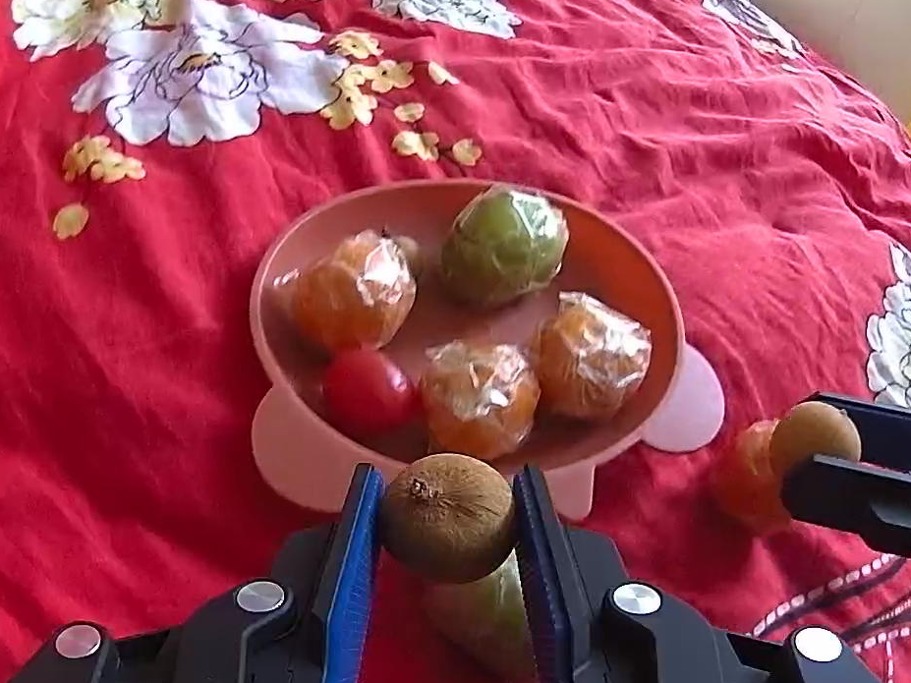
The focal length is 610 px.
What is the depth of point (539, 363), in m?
0.199
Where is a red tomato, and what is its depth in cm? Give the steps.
Location: (371, 397)
Edge pixels: (323, 395), (414, 386)
Size in the image = √((414 − 323)² + (395 − 386)²) = 91 px
Real size ≈ 2.8 cm
Depth = focal length × real size ÷ size in the image = 610 × 2.8 ÷ 91 = 18.8 cm
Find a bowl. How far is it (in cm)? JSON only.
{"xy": [306, 459], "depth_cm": 16.6}
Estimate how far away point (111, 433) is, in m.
0.169
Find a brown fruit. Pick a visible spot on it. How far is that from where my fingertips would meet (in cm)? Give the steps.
Where the fingertips would meet: at (442, 499), depth ≈ 13.1 cm
Brown fruit: at (447, 517), depth ≈ 10.6 cm
Ahead = object depth − fingertip depth = 10.6 − 13.1 = -2.5 cm
Right of the fingertips ≈ 0.1 cm
Down from the fingertips ≈ -0.3 cm
Distance = √(ahead² + right² + down²) = √((-2.5)² + 0.1² + (-0.3)²) = 2.5 cm
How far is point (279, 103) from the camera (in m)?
0.274
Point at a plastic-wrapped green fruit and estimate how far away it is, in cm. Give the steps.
Location: (502, 251)
Edge pixels: (489, 305), (518, 191)
Size in the image = √((518 − 489)² + (305 − 191)²) = 118 px
Real size ≈ 4.5 cm
Depth = focal length × real size ÷ size in the image = 610 × 4.5 ÷ 118 = 23.3 cm
